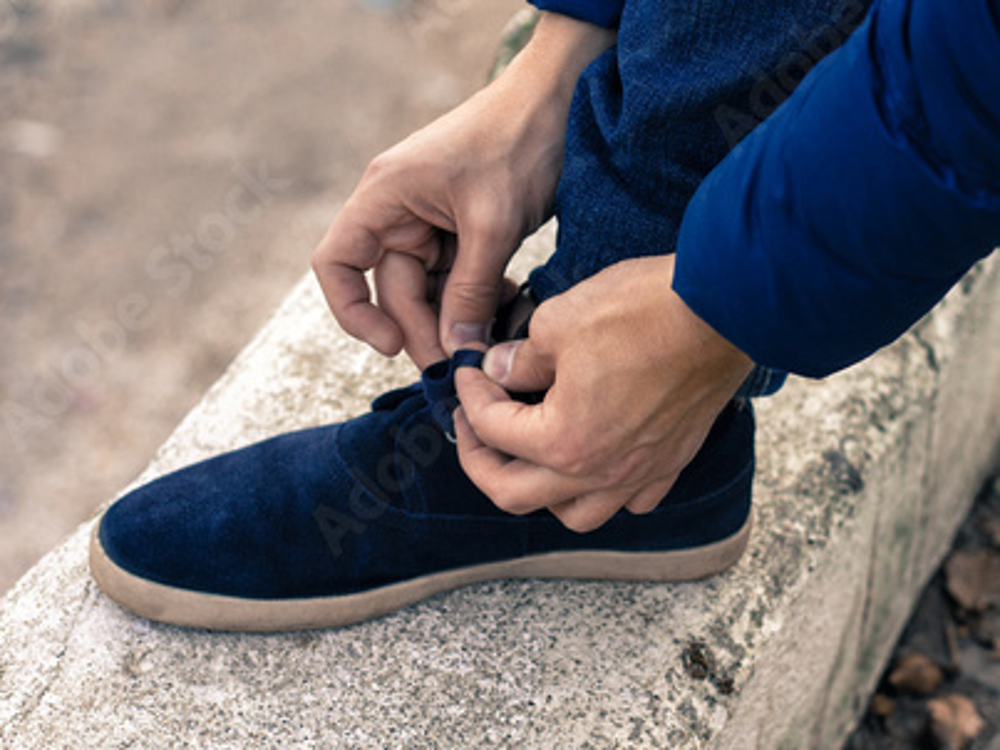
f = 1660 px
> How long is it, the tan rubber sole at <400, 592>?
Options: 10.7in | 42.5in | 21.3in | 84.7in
10.7in
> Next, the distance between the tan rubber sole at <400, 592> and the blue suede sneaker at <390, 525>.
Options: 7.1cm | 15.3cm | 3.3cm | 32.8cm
3.3cm
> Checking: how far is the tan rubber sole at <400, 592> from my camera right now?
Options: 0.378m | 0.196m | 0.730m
0.730m
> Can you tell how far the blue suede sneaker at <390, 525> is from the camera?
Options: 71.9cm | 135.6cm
71.9cm
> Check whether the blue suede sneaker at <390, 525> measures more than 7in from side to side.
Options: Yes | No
No
